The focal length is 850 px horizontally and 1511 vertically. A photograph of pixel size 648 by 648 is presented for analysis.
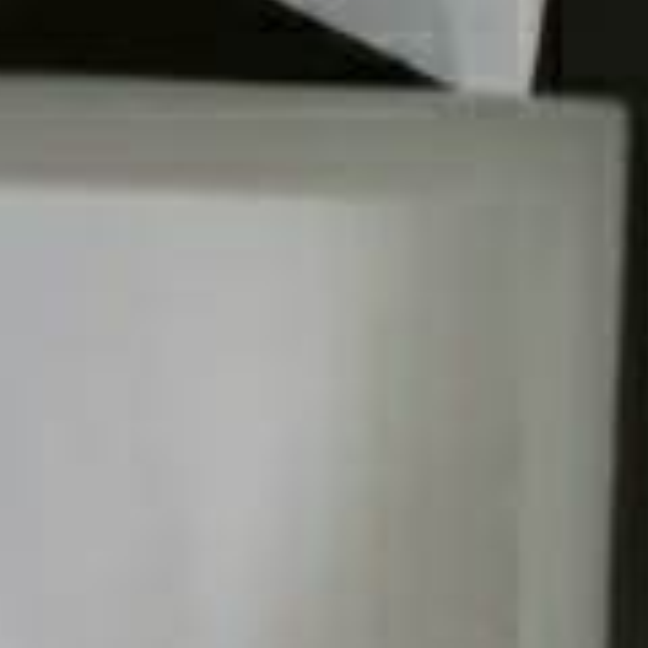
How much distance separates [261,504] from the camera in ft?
0.63

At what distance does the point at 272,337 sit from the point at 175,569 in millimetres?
37

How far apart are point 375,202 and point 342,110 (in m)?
0.01

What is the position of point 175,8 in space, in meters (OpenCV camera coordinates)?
(-0.031, -0.037, 0.186)

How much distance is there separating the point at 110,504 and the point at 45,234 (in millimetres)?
36

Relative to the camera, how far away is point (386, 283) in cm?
18.8

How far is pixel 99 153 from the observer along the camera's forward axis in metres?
0.19

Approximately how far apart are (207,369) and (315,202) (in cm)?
3.2

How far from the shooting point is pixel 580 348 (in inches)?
7.30

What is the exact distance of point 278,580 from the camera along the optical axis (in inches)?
7.63

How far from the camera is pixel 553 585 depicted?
0.623 ft

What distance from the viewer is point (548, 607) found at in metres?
0.19

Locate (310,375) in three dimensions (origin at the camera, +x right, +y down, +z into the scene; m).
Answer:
(-0.003, 0.006, 0.190)

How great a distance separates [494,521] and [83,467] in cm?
9.2

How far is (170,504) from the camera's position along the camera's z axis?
7.64 inches

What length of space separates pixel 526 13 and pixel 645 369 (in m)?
0.05

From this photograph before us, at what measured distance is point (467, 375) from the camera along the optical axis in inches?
7.40

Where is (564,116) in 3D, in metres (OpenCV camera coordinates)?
(0.052, -0.025, 0.182)
